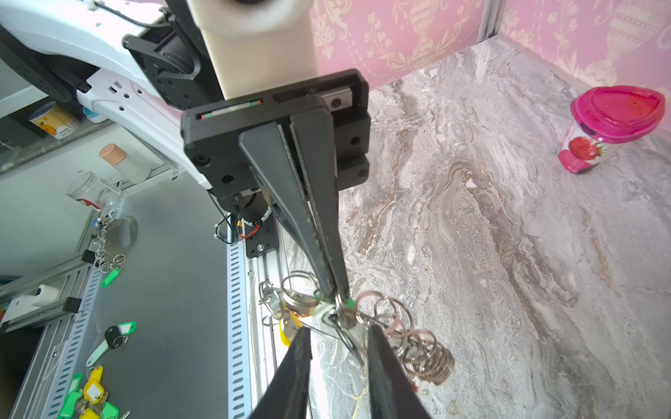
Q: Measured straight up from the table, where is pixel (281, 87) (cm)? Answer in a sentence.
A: Its height is 35.0 centimeters.
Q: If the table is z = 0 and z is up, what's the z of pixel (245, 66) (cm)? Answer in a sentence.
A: Its height is 36.7 centimeters.
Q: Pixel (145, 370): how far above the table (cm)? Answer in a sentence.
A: Its height is 0.0 centimeters.
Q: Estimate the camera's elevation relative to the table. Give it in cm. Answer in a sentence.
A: The camera is at 41.4 centimeters.
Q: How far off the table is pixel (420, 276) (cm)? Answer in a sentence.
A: Its height is 0.0 centimeters.
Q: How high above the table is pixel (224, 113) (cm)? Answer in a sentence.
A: Its height is 35.5 centimeters.
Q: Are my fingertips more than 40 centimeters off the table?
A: No
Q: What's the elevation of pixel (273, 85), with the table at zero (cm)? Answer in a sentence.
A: Its height is 35.3 centimeters.
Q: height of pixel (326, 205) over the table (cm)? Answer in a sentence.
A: Its height is 32.9 centimeters.
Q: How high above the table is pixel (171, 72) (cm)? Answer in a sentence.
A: Its height is 34.0 centimeters.
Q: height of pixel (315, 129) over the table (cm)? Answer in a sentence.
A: Its height is 34.3 centimeters.
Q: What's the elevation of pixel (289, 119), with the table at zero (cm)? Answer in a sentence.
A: It's 34.7 centimeters up.
